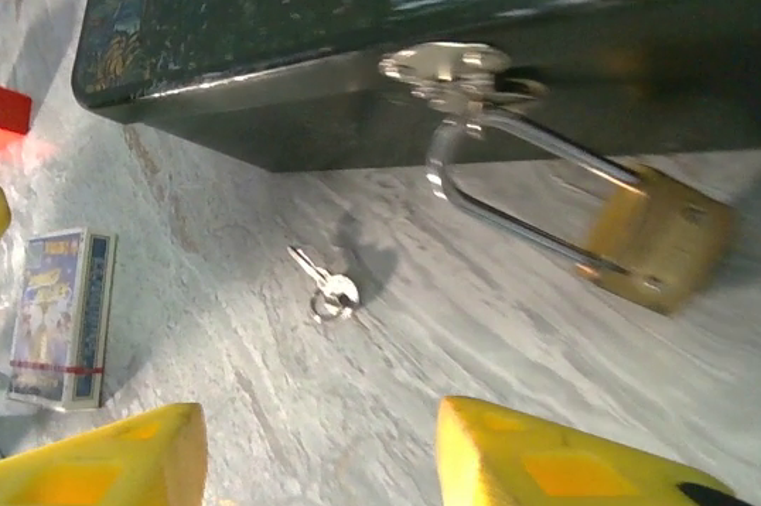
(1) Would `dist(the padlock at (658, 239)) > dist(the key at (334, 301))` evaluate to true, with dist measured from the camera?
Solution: no
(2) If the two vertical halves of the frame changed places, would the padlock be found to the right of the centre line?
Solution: no
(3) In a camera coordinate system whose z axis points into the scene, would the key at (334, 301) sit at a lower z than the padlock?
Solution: no
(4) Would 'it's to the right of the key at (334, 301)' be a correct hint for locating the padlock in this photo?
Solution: yes
